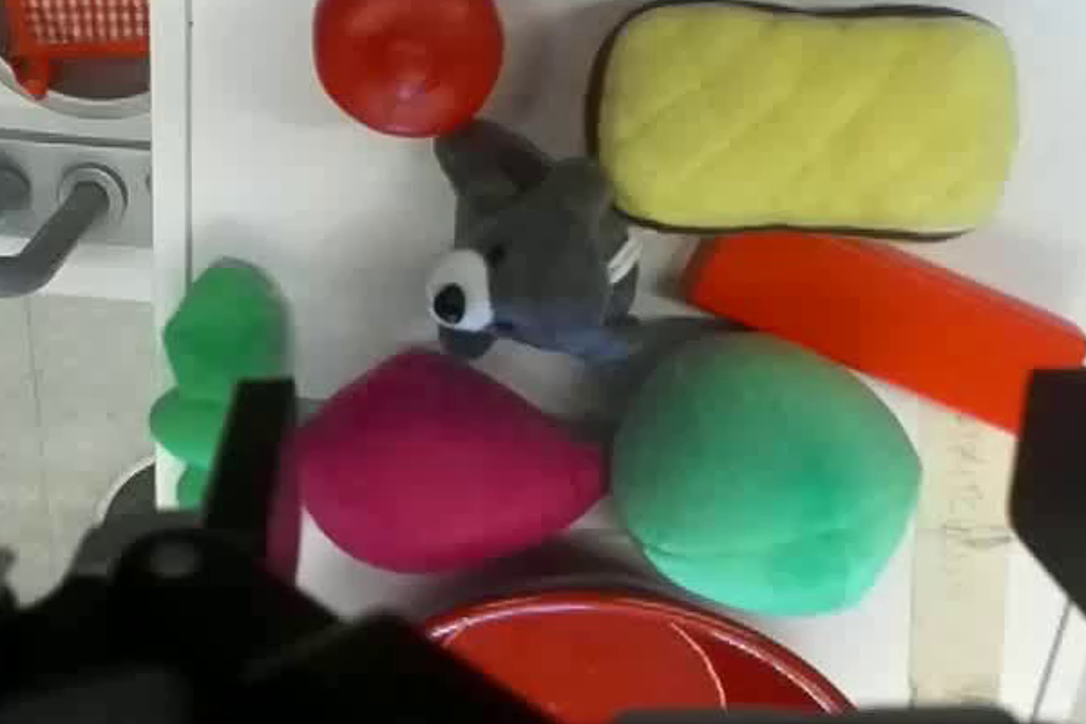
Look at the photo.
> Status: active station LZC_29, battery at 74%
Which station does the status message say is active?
The active station is LZC_29.
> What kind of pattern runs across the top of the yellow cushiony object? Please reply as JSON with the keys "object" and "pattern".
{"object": "yellow cushiony object", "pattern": "diagonal lines"}
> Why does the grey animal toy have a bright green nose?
Its nose is actually black.
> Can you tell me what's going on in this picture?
A gripper is held over a white surface scattered with colourful soft toys and other objects, including a grey animal plush, a yellow cushiony item and a shiny red round container.
